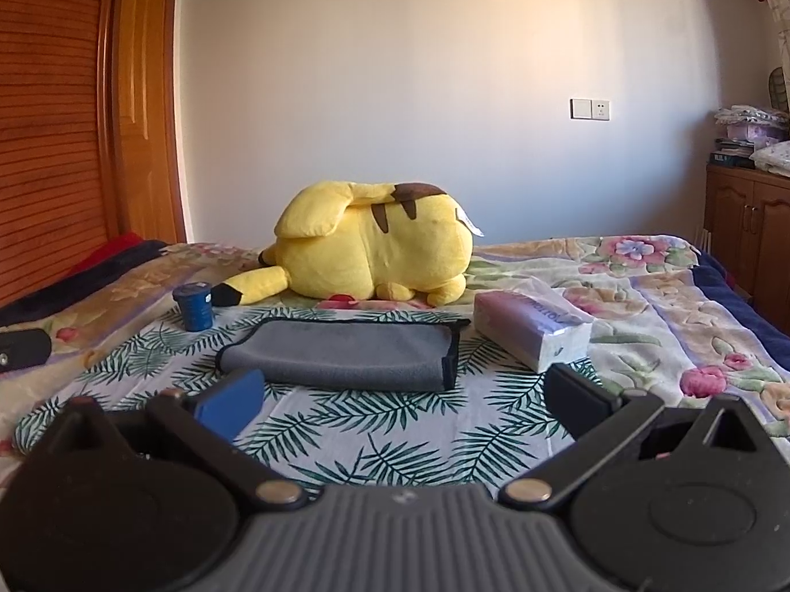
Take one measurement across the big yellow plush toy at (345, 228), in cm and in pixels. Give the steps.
Physical span ≈ 20.7 cm
Edge pixels: (345, 182), (345, 294)
Span in pixels = 294 - 182 = 112 px
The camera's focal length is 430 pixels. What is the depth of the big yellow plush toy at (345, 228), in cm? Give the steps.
Distance = focal length * physical span / span in pixels = 430 * 20.7 / 112 = 79.5 cm
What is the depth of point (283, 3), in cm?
155.6
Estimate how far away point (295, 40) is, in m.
1.604
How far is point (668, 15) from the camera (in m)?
1.312
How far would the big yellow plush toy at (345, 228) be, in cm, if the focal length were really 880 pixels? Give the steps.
Distance = focal length * physical span / span in pixels = 880 * 20.7 / 112 = 162.6 cm
